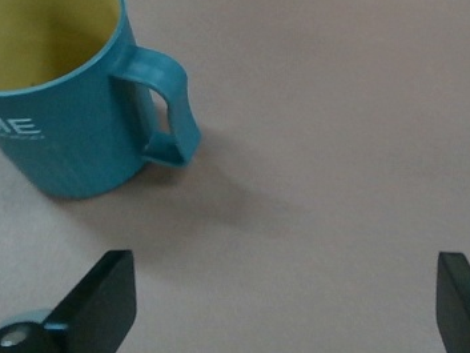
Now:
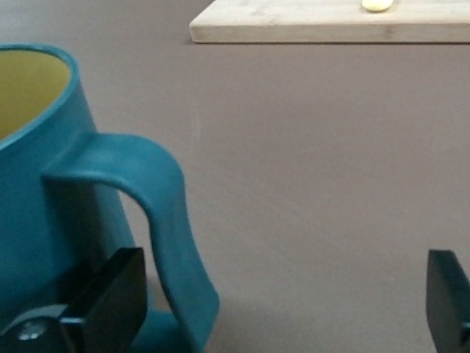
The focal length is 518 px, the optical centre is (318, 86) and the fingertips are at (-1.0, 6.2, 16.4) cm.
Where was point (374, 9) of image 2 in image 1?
out of view
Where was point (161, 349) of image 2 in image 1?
[164, 155]
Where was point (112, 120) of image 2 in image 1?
out of view
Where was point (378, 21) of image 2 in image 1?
out of view
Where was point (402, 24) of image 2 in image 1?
out of view
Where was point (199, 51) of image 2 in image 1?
out of view
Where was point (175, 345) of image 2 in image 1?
[172, 154]
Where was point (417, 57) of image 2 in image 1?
out of view
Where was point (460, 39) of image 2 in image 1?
out of view
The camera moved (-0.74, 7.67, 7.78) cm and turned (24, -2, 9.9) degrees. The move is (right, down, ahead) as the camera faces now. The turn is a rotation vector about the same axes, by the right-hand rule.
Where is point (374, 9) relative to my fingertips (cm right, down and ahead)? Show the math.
Match in image 1: out of view, so can't triangulate
Estimated depth ≈ 37.8 cm
Right of the camera = (x − centre x) × depth / focal length = (374 − 318) × 37.8 / 518 = 4.1 cm
Down from the camera = (y − centre y) × depth / focal length = (9 − 86) × 37.8 / 518 = -5.6 cm
From the fingertips = (right, down, depth) − fingertips = (4.1, -5.6, 37.8) − (-1.0, 6.2, 16.4) = (5.1, -11.8, 21.4) cm
Would closing now pinch that exact spot? no
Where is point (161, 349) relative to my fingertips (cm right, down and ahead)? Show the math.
Match in image 1: (164, 155)
Lens distortion: small
With the camera's turn undone = (164, 155) rotated by (-24, 2, -9.9) degrees = (196, 432)
Parallax in y = 432 − 349 = 83 px
Pixels from centre = 432 − 86 = 346 px
Depth = (focal length × move down − pixels from centre × move ahead) / parallax = (518 × 7.67 − 346 × 7.78) / 83 = (3973.06 − 2691.88) / 83 = 1281.18 / 83 = 15.4 cm
Right of the camera = (x − centre x) × depth / focal length = (161 − 318) × 15.4 / 518 = -4.7 cm
Down from the camera = (y − centre y) × depth / focal length = (349 − 86) × 15.4 / 518 = 7.8 cm
From the fingertips = (right, down, depth) − fingertips = (-4.7, 7.8, 15.4) − (-1.0, 6.2, 16.4) = (-3.7, 1.6, -1.0) cm
Would closing now pinch that exact spot? maybe
